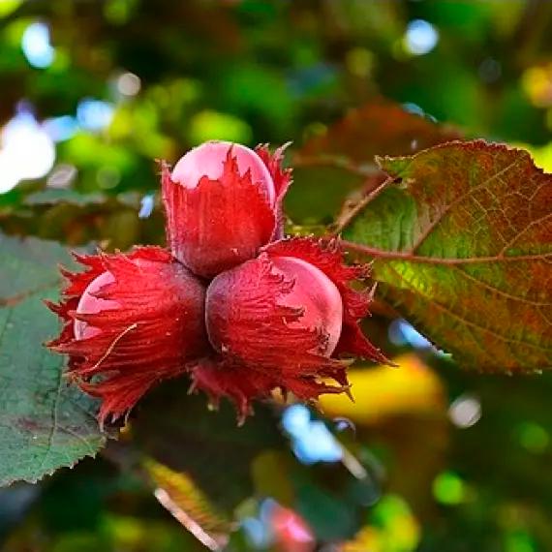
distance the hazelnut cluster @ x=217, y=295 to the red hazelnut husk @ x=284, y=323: 1.4cm.
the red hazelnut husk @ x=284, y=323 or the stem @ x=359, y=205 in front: The red hazelnut husk.
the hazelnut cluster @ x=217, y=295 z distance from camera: 23.0cm.
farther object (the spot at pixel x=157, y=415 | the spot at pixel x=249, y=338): The spot at pixel x=157, y=415.
